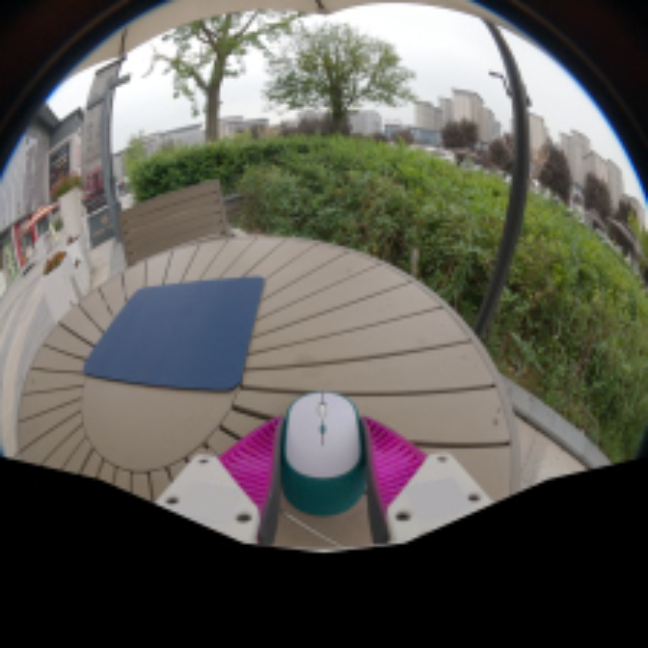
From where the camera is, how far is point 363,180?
169.5 cm

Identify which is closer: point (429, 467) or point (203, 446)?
point (429, 467)

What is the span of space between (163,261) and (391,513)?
58.0cm

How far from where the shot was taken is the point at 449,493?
2.63 inches

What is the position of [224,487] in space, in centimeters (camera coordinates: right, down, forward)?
(-3.8, 6.2, 7.5)

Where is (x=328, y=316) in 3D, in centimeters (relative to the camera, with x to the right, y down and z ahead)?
(0.5, -0.8, 30.9)

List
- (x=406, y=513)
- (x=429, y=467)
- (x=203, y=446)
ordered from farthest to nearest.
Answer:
(x=203, y=446) > (x=429, y=467) > (x=406, y=513)

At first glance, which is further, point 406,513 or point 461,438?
point 461,438

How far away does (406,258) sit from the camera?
1.58 m

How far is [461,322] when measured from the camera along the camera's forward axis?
301 millimetres

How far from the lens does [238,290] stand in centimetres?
35.1

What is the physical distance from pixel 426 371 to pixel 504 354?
4.142ft

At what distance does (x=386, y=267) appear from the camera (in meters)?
0.41

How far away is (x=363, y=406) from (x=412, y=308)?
0.548ft

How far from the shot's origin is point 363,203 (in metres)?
1.72

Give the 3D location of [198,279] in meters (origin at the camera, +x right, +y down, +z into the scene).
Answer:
(-0.215, -0.075, 0.390)

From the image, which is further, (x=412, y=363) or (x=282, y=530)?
(x=412, y=363)

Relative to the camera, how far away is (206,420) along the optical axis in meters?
0.20

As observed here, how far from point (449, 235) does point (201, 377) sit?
1429mm

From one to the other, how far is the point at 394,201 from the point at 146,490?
1841 mm

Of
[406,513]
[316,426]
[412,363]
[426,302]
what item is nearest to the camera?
[406,513]

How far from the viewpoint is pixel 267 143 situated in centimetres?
290.9

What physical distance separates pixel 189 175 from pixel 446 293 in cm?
322.1
